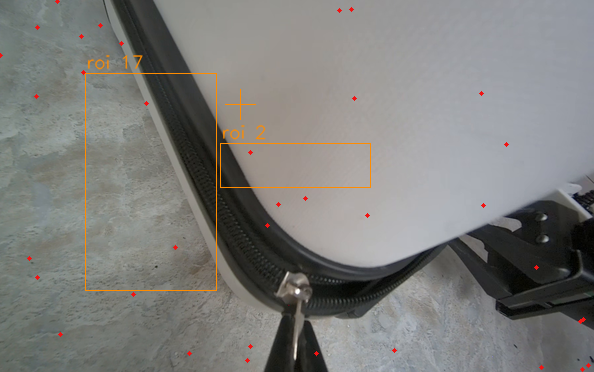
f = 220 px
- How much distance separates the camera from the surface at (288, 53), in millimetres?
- 62 mm.
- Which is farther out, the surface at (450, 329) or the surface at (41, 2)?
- The surface at (41, 2).
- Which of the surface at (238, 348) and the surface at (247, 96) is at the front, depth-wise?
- The surface at (247, 96).
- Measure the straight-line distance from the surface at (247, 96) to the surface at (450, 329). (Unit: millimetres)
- 284 mm.
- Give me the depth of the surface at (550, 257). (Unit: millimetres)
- 167 mm.
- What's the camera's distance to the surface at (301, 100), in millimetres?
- 62 mm.
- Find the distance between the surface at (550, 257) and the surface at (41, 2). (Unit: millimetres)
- 549 mm.
